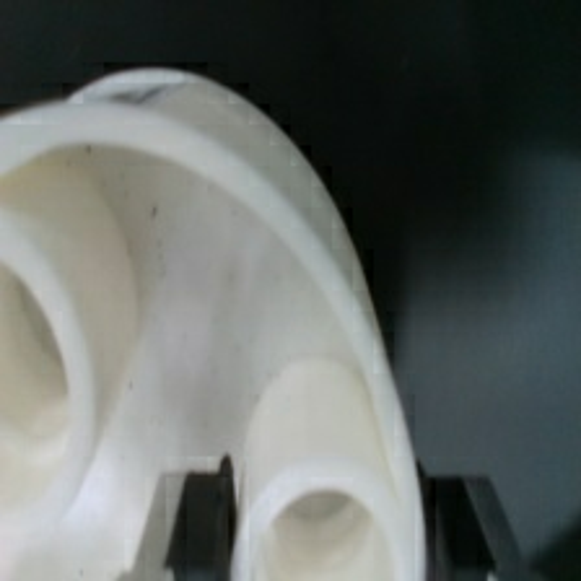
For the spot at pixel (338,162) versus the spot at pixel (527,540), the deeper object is the spot at pixel (527,540).
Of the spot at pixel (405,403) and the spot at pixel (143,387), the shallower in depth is the spot at pixel (143,387).
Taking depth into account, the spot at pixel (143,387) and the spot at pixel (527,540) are 10.9 cm apart.
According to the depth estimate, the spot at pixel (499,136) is 9.5 cm from the camera.
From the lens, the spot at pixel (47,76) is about 8.9 cm away.
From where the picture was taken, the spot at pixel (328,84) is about 9.2 cm away.
